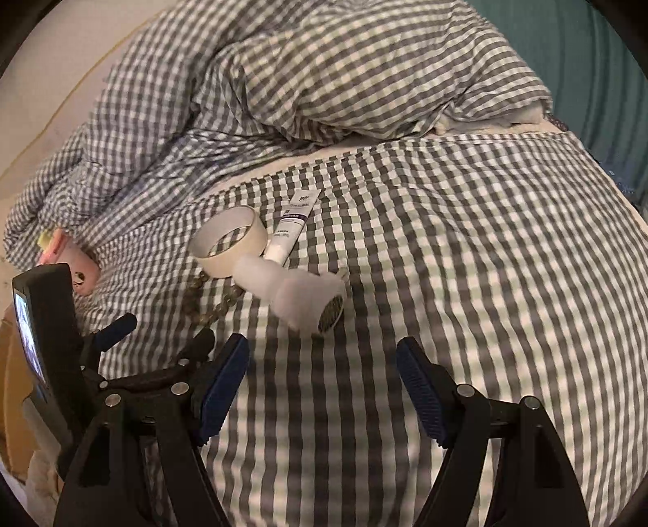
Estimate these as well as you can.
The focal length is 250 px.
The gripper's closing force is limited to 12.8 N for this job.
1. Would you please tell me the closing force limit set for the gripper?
The gripper's closing force is limited to 12.8 N.
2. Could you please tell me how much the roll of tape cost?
Sorry, the photo can't show its price.
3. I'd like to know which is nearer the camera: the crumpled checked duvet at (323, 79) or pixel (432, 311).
pixel (432, 311)
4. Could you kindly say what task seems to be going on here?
Possibly picking up or tidying small items
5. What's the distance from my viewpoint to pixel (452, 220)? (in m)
0.21 meters
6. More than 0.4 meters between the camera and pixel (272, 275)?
no
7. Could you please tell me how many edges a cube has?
A cube has 12 edges.
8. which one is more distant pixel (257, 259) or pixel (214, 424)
pixel (257, 259)
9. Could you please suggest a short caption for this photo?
Robot grippers above a bed with small items
